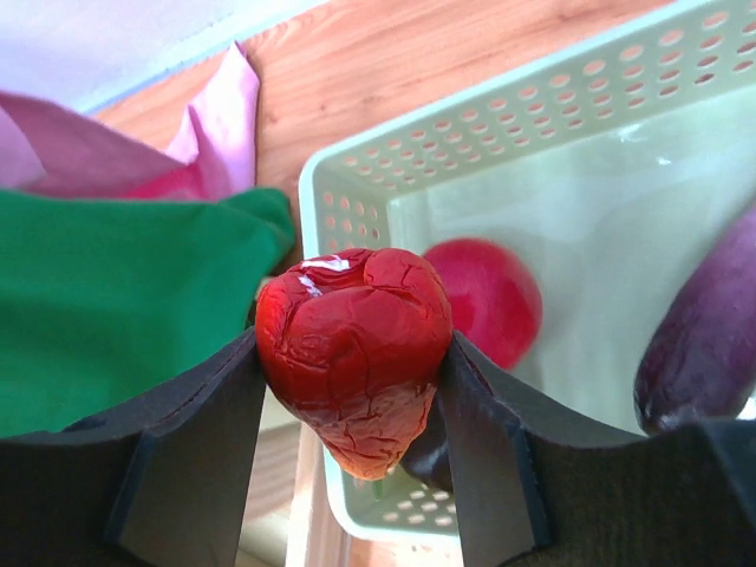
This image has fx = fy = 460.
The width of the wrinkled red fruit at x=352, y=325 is 5 cm.
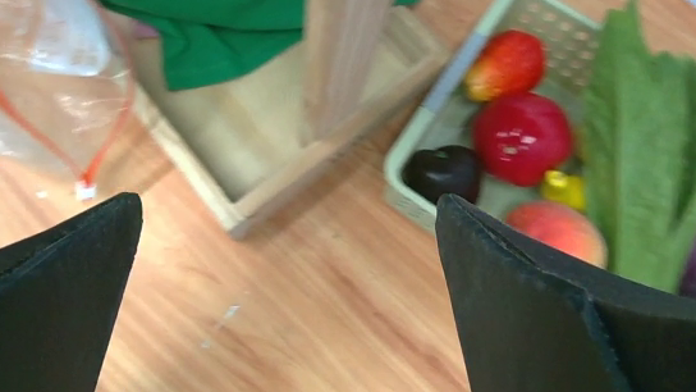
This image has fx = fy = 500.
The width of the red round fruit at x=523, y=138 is 7 cm.
